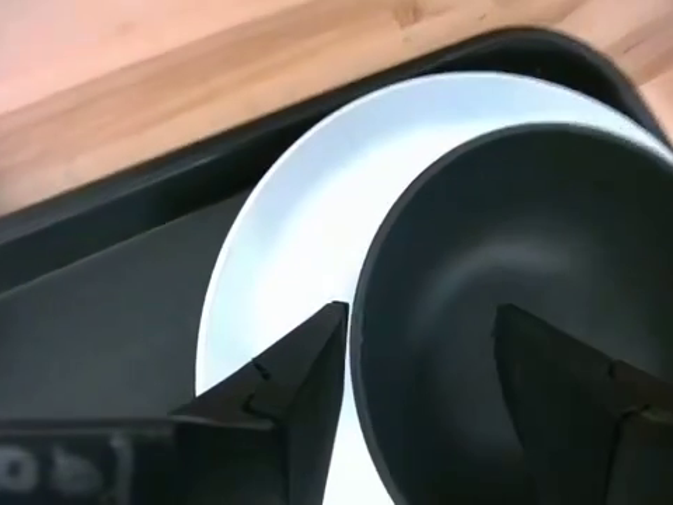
(1) The gripper needs to line up with the dark bowl near (574, 223); what side-to-side move does that take, in centimetres?
Solution: right 6.6 centimetres
(2) How far is the dark bowl near (574, 223) in front of your fingers, counting only the gripper's forward direction, in centimetres?
Solution: around 8.3 centimetres
(3) how far is the dark bowl near (574, 223) off the gripper line vertically in the hand cam
Give it in centimetres.
Solution: up 0.2 centimetres
